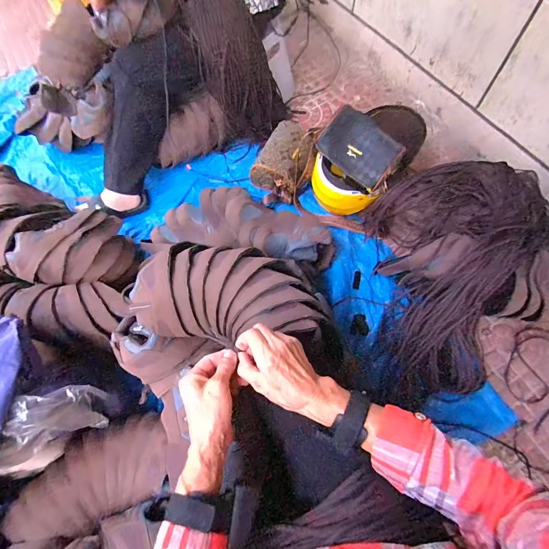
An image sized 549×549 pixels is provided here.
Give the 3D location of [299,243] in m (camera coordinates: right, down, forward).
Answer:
(0.065, -0.080, 0.836)

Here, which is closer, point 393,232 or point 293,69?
point 393,232

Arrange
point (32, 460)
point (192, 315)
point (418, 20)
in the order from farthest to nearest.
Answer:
point (418, 20), point (32, 460), point (192, 315)

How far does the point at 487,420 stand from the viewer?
75.9cm

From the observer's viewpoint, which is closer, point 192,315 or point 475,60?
point 192,315

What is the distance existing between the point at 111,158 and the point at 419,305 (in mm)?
998

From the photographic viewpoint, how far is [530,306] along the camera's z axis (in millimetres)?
729

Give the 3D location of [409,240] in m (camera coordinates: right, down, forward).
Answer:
(0.386, -0.097, 0.927)

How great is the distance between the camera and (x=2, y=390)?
53.6 centimetres

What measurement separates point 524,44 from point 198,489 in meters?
1.205

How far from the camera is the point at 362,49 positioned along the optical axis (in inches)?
52.13

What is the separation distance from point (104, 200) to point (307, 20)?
0.920 meters

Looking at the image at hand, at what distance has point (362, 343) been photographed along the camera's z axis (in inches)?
32.96

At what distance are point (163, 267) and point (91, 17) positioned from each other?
0.830 m

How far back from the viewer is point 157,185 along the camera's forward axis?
1.115 m

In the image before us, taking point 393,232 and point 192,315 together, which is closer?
point 192,315

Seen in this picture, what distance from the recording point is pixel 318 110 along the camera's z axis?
1.260 m

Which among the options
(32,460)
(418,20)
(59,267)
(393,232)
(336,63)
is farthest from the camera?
(336,63)

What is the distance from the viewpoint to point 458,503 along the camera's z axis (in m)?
0.298

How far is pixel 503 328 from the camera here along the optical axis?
0.860 metres

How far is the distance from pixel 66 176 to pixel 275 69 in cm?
88.0

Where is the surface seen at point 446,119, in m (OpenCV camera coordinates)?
(0.611, -0.549, 1.147)

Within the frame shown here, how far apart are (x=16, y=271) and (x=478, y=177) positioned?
1.154 meters
